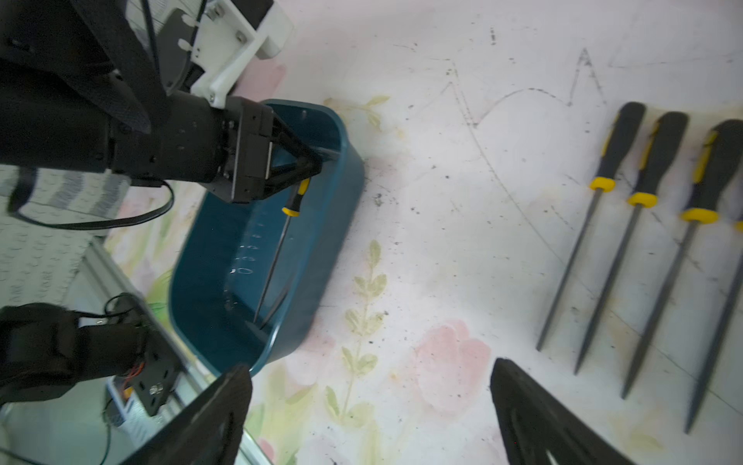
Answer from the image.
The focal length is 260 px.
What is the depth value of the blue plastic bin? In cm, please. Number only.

32.1

